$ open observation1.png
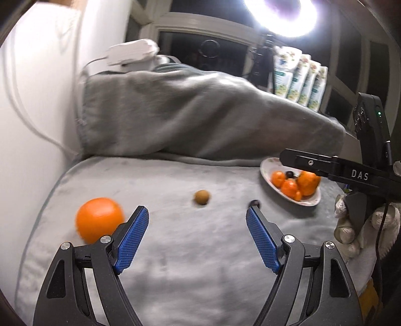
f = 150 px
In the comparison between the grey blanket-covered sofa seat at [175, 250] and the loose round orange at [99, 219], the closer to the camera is the loose round orange.
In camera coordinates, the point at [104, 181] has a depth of 267 mm.
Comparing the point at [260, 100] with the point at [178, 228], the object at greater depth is the point at [260, 100].
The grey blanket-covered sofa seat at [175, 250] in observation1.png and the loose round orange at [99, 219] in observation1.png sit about 110 mm from each other.
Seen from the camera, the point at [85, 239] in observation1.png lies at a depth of 147 mm.
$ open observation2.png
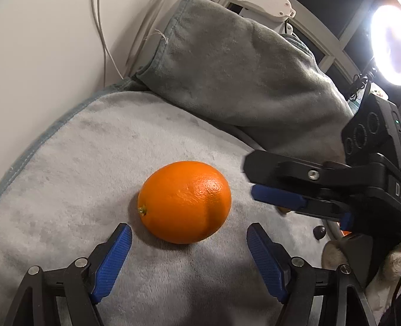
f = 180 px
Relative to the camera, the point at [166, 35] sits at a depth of 205 mm.
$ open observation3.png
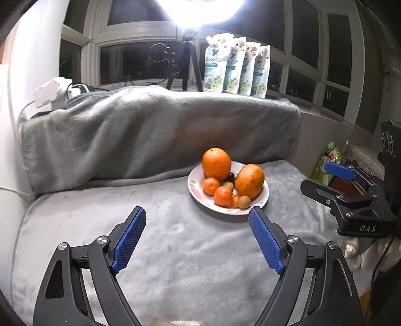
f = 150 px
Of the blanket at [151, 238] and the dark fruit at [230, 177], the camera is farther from the dark fruit.
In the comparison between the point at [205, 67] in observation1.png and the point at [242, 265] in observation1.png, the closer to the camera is the point at [242, 265] in observation1.png.
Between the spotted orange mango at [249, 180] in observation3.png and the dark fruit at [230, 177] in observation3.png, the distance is 83 mm.
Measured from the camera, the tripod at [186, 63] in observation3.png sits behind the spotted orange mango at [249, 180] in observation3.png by 69 mm.
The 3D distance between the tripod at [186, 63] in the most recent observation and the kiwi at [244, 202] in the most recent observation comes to 373 mm.
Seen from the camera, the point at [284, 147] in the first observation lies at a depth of 384 mm.
